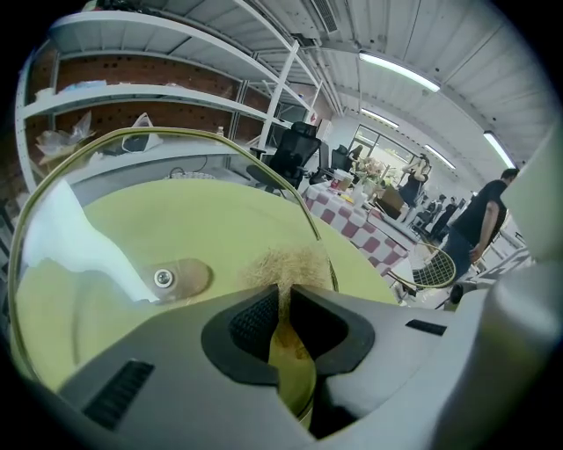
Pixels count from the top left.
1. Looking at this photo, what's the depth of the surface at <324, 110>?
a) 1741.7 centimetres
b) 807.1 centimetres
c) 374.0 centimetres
c) 374.0 centimetres
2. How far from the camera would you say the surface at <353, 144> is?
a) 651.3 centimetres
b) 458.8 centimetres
b) 458.8 centimetres
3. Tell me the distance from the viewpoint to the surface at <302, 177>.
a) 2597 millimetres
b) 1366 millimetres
b) 1366 millimetres
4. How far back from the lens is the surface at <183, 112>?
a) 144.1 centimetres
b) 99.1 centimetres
b) 99.1 centimetres
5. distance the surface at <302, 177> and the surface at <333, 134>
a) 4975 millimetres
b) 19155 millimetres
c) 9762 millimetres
a) 4975 millimetres
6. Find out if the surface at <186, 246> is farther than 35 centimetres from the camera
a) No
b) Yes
a) No
